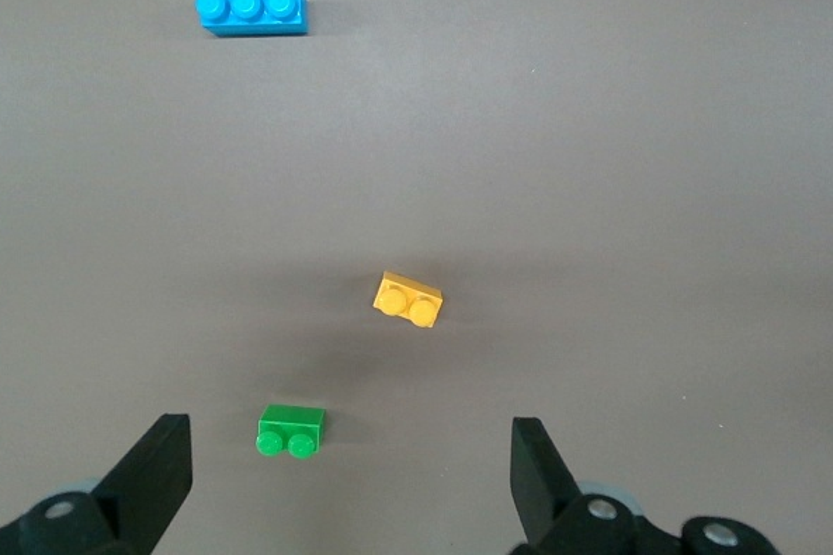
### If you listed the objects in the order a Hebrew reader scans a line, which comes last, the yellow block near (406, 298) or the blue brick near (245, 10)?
the blue brick

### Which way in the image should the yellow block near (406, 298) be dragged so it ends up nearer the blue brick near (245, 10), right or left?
left

